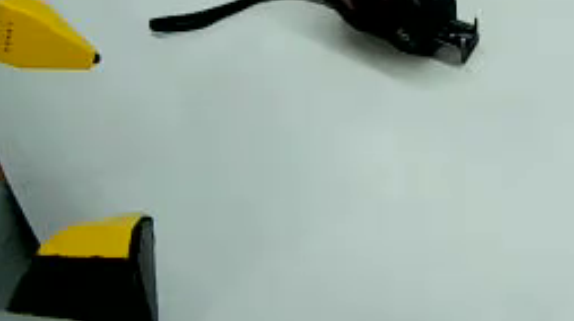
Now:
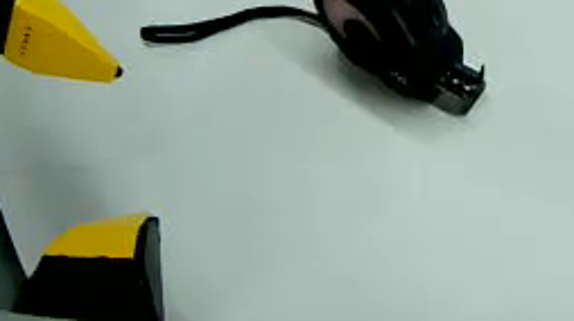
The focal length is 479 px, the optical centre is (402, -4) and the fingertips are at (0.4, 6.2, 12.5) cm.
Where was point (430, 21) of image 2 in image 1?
out of view
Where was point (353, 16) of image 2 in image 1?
out of view
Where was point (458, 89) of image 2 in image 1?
[455, 41]
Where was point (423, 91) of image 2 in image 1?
[424, 47]
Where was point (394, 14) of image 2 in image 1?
out of view
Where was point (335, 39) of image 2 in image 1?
[340, 11]
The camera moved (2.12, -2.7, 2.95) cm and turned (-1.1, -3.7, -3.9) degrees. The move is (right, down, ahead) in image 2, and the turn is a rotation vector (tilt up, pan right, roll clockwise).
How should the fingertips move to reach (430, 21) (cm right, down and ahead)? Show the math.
In image 1: out of view, so can't triangulate
Depth ~ 26.4 cm
Right of the camera = (x - centre x) * depth / focal length = (430 - 402) * 26.4 / 479 = 1.5 cm
Down from the camera = (y - centre y) * depth / focal length = (21 - (-4)) * 26.4 / 479 = 1.4 cm
From the fingertips = (right, down, depth) - fingertips = (1.5, 1.4, 26.4) - (0.4, 6.2, 12.5) = (1.1, -4.8, 13.9) cm
Between the fingers? no
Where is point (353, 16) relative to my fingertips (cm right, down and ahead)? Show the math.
In image 1: out of view, so can't triangulate
Depth ~ 27.0 cm
Right of the camera = (x - centre x) * depth / focal length = (353 - 402) * 27.0 / 479 = -2.8 cm
Down from the camera = (y - centre y) * depth / focal length = (16 - (-4)) * 27.0 / 479 = 1.1 cm
From the fingertips = (right, down, depth) - fingertips = (-2.8, 1.1, 27.0) - (0.4, 6.2, 12.5) = (-3.2, -5.1, 14.5) cm
Between the fingers? no
